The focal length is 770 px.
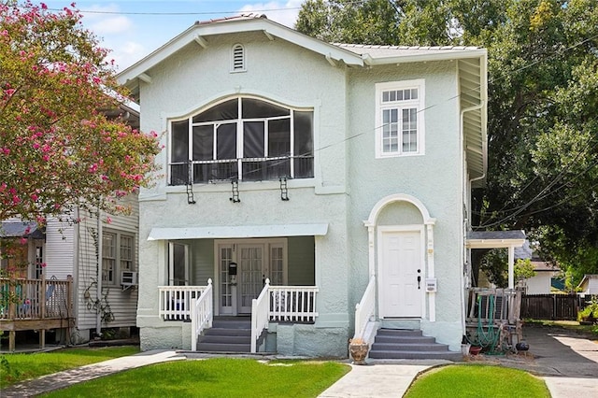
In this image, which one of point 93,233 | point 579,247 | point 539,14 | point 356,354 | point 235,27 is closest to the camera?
point 356,354

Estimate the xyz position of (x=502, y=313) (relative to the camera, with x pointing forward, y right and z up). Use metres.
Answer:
(18.03, 4.76, -2.68)

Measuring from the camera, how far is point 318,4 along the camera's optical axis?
34625mm

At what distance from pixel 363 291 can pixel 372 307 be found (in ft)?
2.01

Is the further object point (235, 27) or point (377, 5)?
point (377, 5)

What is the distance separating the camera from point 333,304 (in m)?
17.3

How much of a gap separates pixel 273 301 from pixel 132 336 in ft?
22.8

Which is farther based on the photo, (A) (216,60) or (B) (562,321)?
(B) (562,321)

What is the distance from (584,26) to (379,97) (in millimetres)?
12258

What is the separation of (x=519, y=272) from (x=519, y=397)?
40.1 metres

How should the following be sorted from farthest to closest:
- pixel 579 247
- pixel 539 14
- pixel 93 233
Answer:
pixel 579 247
pixel 539 14
pixel 93 233

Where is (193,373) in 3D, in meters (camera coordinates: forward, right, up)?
(13.40, -1.83, -3.03)

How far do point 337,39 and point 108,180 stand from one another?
20935mm

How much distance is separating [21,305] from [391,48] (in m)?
10.9

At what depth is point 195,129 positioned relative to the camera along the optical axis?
18797 mm

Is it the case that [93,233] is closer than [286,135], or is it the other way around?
[286,135]

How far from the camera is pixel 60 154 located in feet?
41.1

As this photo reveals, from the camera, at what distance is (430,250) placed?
17.0m

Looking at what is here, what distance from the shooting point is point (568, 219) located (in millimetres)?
30391

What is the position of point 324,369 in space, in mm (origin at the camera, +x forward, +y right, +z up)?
(13812, 461, -3057)

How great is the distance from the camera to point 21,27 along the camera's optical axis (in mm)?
12188

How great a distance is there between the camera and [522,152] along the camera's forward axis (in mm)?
26297

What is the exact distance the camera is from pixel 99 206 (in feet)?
45.0
